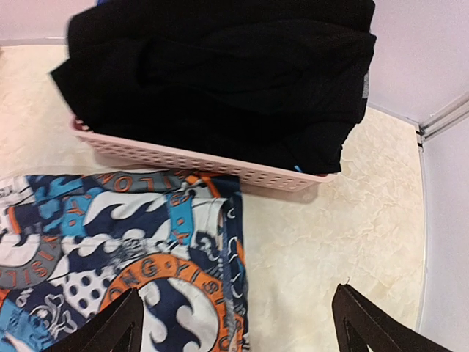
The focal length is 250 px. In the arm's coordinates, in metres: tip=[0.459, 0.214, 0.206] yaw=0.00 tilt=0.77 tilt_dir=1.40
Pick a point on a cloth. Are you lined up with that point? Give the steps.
Cloth: at (85, 238)
Going straight down, the gripper lands at: (213, 275)
Offset right in the picture ≈ -0.142 m
Offset up in the picture ≈ 0.033 m
Picture right, in the arm's axes = (cos(yaw), sin(yaw)) = (cos(0.00), sin(0.00)) = (1.000, 0.000)
Picture up, in the arm's axes = (-sin(yaw), cos(yaw)) = (0.000, 1.000)
Move = offset right × picture right + offset up × picture up = -0.142 × (1.000, 0.000) + 0.033 × (0.000, 1.000) = (-0.142, 0.033) m
New position = tip + move = (0.459, 0.214) + (-0.142, 0.033) = (0.317, 0.247) m
Distance to move = √((-0.142)² + 0.033²) = 0.146 m
Lined up (within 0.02 m)? 0.146 ≥ 0.02, so no
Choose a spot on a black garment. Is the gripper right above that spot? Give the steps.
Black garment: at (248, 84)
Going straight down, the gripper lands at: (213, 275)
Offset right in the picture ≈ 0.025 m
Offset up in the picture ≈ 0.170 m
Picture right, in the arm's axes = (cos(yaw), sin(yaw)) = (cos(0.00), sin(0.00)) = (1.000, 0.000)
Picture up, in the arm's axes = (-sin(yaw), cos(yaw)) = (0.000, 1.000)
Move = offset right × picture right + offset up × picture up = 0.025 × (1.000, 0.000) + 0.170 × (0.000, 1.000) = (0.025, 0.170) m
New position = tip + move = (0.459, 0.214) + (0.025, 0.170) = (0.484, 0.384) m
Distance to move = √(0.025² + 0.170²) = 0.172 m
Lined up (within 0.02 m)? 0.172 ≥ 0.02, so no
